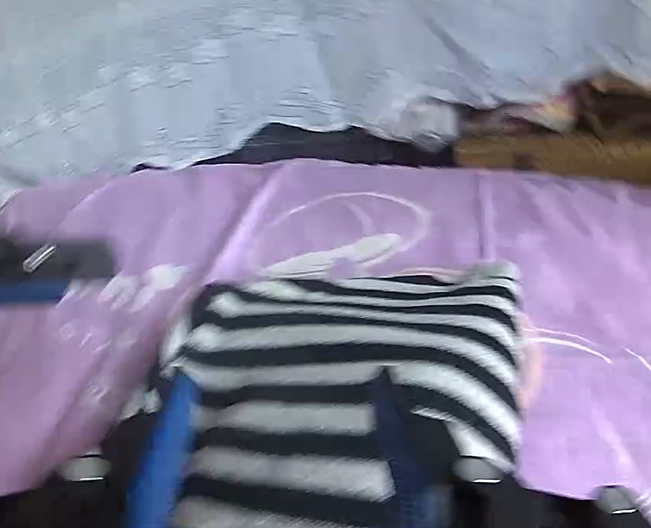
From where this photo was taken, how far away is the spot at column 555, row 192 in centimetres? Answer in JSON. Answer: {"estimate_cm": 39.9}
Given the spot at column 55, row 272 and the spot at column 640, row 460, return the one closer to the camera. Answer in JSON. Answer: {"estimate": "spot at column 55, row 272"}
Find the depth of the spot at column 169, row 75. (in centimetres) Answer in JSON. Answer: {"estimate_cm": 62.5}
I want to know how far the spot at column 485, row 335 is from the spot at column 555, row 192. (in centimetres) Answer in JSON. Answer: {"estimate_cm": 21.4}
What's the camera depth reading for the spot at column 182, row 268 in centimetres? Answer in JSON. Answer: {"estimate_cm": 42.9}
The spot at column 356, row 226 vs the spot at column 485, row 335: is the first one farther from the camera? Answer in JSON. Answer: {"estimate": true}
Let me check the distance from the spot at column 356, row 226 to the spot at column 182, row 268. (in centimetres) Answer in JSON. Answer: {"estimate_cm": 16.4}
